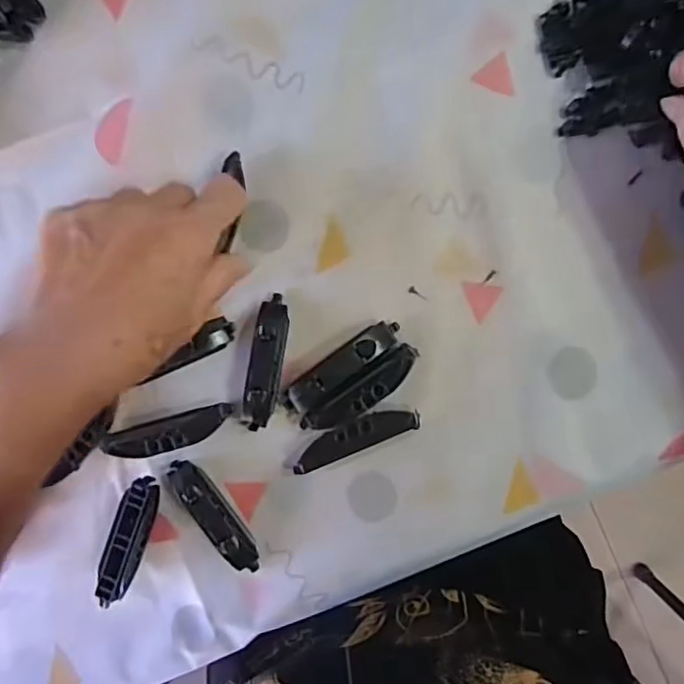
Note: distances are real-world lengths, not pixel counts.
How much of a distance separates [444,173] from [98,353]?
22.4 cm

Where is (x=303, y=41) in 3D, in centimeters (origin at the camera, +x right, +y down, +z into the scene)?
(-2.3, -17.9, 38.9)

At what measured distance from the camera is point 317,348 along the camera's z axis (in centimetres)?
38.6

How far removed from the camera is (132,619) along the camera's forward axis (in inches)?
15.33

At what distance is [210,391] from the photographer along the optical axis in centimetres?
38.9

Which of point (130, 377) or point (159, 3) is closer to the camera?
point (130, 377)

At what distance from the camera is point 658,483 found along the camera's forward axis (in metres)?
0.971

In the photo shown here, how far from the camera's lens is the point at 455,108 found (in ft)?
1.240

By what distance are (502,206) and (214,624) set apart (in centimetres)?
31.8

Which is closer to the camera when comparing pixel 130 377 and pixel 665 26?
pixel 130 377

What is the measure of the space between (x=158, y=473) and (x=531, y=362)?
0.241 meters

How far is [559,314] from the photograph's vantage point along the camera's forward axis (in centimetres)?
37.7

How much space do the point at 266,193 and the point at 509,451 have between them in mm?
216

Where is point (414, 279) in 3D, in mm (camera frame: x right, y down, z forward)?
(44, -37, 380)

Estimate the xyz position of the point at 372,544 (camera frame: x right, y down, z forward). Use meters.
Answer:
(0.020, 0.128, 0.379)

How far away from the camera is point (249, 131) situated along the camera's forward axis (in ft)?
1.266

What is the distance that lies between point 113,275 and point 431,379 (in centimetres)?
19.2

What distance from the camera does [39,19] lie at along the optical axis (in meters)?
0.390

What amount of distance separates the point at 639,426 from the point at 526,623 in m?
0.166

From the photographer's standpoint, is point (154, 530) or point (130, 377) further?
point (154, 530)

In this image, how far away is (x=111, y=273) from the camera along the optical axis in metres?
0.287
